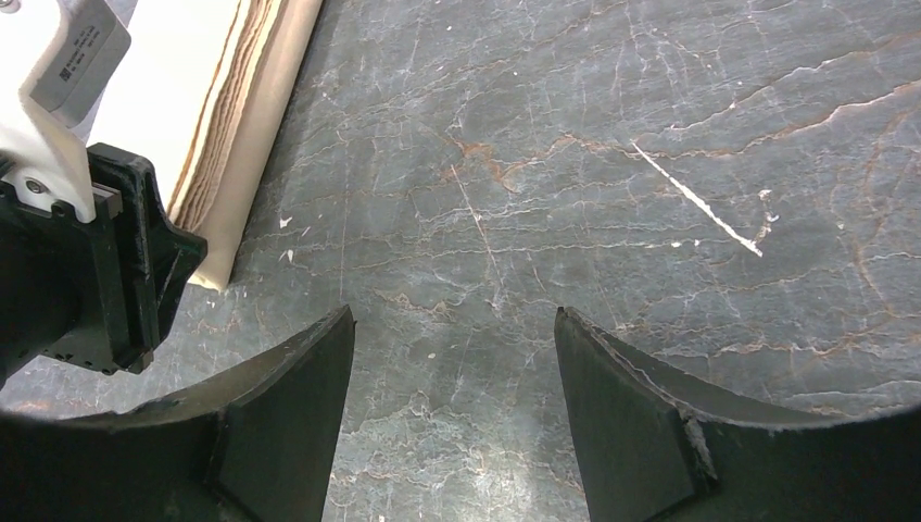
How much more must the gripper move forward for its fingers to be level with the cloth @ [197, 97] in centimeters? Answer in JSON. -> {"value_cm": 18.4}
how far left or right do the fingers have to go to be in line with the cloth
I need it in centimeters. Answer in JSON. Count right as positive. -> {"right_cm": -16.2}
